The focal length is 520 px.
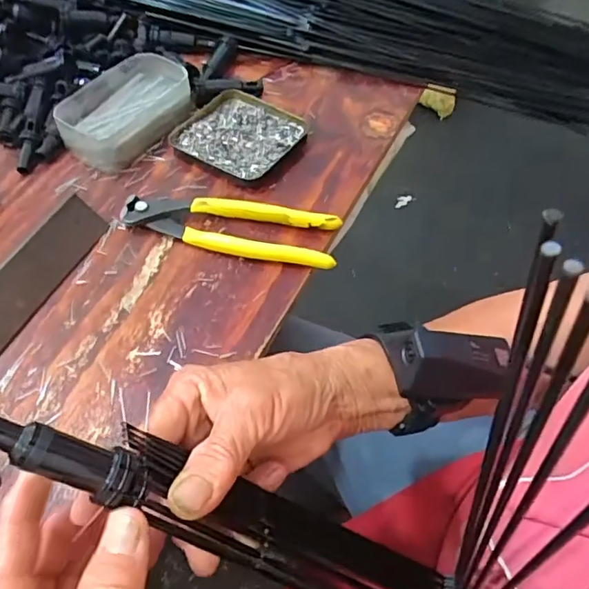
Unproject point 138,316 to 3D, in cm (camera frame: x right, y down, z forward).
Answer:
(-10.9, 1.6, 36.7)

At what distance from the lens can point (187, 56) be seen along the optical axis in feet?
1.763

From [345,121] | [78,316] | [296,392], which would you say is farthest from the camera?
[345,121]

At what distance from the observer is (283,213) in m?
0.411

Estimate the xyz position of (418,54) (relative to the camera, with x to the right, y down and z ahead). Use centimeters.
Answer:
(12.8, -24.9, 54.1)

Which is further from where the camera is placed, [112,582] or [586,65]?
[586,65]

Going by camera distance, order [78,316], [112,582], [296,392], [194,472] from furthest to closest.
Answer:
[78,316]
[296,392]
[194,472]
[112,582]

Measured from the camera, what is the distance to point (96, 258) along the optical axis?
0.393 metres

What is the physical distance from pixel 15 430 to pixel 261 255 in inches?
8.70

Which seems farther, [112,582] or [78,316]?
[78,316]

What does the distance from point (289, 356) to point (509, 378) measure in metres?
0.118

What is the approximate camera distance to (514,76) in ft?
1.823

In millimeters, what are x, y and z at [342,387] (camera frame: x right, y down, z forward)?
(27, 52, 291)

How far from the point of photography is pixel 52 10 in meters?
0.517

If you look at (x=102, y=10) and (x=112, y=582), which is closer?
(x=112, y=582)

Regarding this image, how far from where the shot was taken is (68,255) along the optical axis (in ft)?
1.276

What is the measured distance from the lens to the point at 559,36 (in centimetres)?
52.9

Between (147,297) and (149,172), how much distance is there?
0.133 metres

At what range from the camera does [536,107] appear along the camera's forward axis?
1.940ft

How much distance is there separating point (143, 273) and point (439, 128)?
3.797 ft

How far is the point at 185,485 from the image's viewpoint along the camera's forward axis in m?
0.230

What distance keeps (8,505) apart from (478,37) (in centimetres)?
56.4

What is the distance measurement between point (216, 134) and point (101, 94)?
0.108 meters
